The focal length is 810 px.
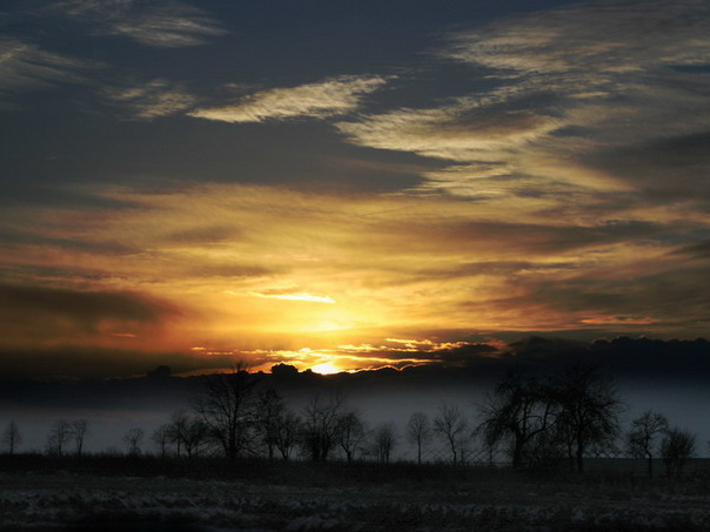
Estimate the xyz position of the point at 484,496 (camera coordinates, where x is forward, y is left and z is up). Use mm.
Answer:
(49858, -7971, -14145)

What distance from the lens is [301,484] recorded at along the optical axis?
6307cm

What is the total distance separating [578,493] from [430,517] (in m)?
15.2

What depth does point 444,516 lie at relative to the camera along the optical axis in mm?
41970

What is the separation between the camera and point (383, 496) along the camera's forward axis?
5100 centimetres

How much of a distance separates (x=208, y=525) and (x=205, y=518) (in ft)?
4.09

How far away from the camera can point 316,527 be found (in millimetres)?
40977

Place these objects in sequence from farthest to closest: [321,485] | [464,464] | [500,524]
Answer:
1. [464,464]
2. [321,485]
3. [500,524]

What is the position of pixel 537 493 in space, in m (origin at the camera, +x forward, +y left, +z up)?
(54.29, -12.20, -15.23)

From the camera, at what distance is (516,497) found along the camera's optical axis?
162 feet

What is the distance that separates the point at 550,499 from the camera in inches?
1927

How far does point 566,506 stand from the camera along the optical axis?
42.6m

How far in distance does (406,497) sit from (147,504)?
15475 millimetres

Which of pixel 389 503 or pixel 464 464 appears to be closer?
pixel 389 503

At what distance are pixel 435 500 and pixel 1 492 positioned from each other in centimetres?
2422

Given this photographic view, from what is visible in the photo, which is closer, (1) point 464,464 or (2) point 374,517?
(2) point 374,517

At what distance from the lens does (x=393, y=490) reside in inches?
2290

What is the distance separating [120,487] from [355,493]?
15160 mm

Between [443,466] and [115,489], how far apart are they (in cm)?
3272

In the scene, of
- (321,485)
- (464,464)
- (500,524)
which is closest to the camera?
(500,524)

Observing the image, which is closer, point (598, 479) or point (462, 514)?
point (462, 514)

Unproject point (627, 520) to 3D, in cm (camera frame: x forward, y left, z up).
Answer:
(3811, -1274, -1194)

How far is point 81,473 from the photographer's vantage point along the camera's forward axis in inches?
2673
